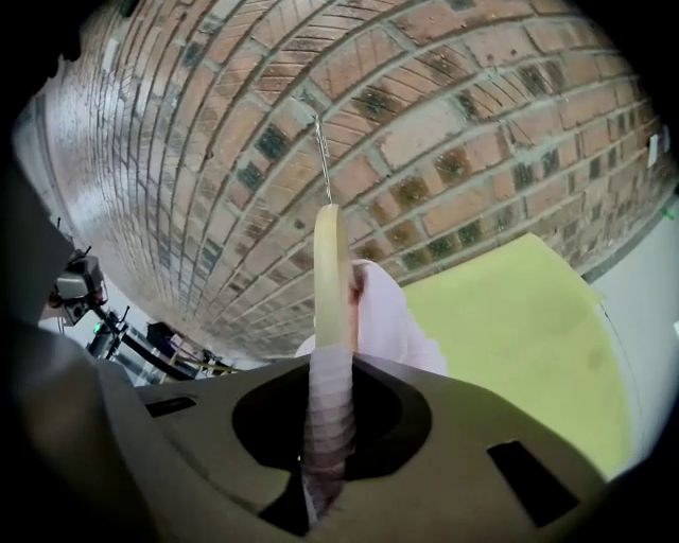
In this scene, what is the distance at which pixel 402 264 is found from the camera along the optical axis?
307 millimetres

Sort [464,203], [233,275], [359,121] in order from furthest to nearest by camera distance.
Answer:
1. [233,275]
2. [464,203]
3. [359,121]

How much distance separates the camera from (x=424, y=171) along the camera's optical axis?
188 millimetres

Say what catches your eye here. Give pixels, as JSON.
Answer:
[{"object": "hanger", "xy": [330, 275]}]

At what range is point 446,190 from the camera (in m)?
0.20

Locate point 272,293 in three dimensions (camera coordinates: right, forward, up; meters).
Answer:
(-0.191, 0.441, -0.065)

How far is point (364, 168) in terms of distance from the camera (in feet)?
0.66

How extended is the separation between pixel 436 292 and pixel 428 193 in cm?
19.5

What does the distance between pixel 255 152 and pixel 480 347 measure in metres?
0.50

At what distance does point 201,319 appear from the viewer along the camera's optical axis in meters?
0.78

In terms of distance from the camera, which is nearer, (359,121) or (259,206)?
(359,121)

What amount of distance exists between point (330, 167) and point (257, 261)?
27.0cm

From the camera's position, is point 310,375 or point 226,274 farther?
point 226,274

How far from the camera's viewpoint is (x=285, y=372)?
7.4cm

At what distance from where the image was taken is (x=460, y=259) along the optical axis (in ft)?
0.89

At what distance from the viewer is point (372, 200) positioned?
0.23 meters

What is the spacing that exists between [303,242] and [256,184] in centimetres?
13.7

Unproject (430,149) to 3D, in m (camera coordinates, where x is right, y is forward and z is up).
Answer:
(0.122, 0.167, 0.163)
